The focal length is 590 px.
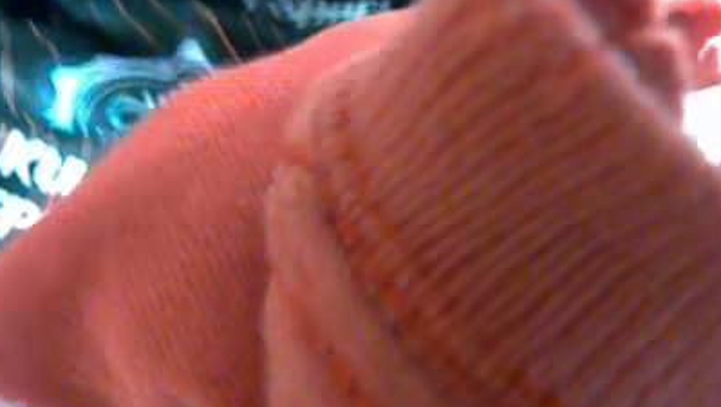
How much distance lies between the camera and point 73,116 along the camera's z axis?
0.666 feet

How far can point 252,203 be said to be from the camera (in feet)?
0.28

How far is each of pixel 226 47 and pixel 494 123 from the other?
0.586ft

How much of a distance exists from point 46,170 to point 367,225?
170mm

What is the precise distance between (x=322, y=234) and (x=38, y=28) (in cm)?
17.7

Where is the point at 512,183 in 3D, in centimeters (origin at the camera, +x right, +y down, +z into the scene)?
(1.6, -0.2, 6.2)

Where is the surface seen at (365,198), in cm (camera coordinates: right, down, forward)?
(0.1, -0.1, 6.8)

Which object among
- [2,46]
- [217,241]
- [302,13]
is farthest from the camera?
[302,13]

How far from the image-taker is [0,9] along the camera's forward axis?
19.9 cm

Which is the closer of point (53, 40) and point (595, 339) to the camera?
point (595, 339)

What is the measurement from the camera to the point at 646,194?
0.06m

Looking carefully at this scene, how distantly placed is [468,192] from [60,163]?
0.585ft

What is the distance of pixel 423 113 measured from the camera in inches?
2.54

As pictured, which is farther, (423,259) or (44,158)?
(44,158)

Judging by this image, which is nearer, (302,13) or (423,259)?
(423,259)

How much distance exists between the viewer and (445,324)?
2.53 inches

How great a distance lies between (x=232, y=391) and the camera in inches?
3.36

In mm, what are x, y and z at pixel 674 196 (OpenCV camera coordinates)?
(33, -1, 59)

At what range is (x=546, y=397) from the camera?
63 mm

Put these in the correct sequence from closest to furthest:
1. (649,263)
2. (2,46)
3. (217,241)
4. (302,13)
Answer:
(649,263) < (217,241) < (2,46) < (302,13)

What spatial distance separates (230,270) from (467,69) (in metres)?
0.04

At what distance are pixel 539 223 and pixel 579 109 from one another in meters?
0.01

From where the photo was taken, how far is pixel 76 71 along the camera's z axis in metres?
0.20
